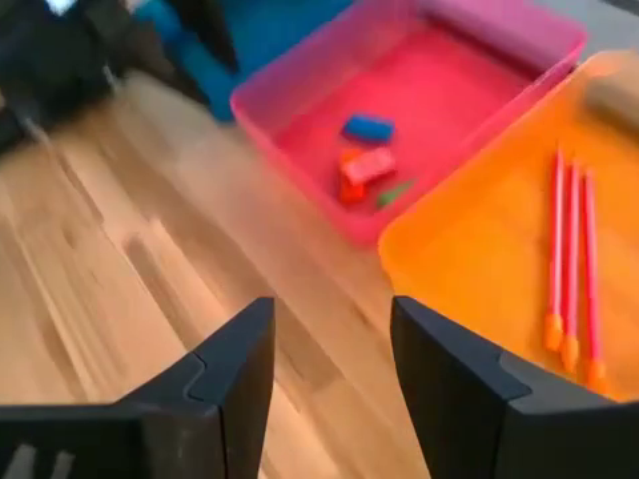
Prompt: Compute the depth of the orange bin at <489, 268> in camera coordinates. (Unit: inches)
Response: approx. 13.8 inches

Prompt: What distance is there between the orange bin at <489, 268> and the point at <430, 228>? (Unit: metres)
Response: approx. 0.055 metres

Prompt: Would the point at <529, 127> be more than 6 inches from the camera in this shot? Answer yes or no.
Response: yes

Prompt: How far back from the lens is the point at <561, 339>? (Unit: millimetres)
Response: approx. 314 millimetres

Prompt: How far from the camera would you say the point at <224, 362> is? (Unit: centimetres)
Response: approx. 6.9 centimetres

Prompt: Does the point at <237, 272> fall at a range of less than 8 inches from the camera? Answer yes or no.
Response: no

